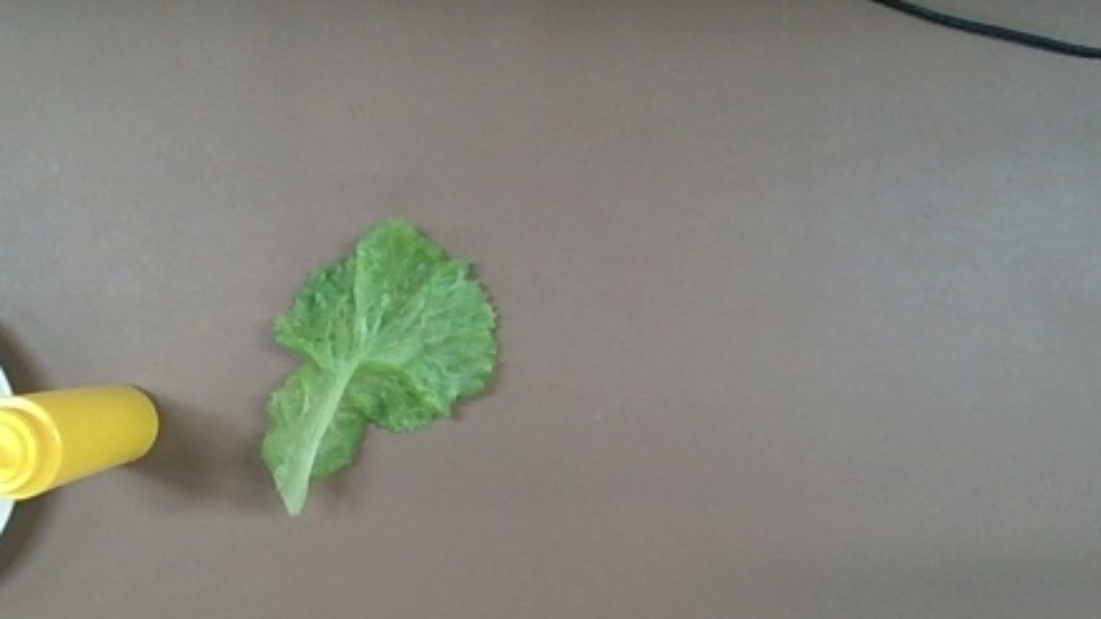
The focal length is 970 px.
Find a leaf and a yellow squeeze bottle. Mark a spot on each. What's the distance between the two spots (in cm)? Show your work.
Leaf: pixel (387, 327), depth ≈ 55.7 cm
Yellow squeeze bottle: pixel (31, 444), depth ≈ 43.5 cm
Difference in the image plane ≈ 16.3 cm
Depth difference = 55.7 - 43.5 = 12.2 cm
Straight-line distance = √(difference in the image plane² + depth difference²) = √(16.3² + 12.2²) = 20.4 cm
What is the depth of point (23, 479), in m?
0.431
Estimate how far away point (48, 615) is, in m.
0.586
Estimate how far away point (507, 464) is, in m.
0.572
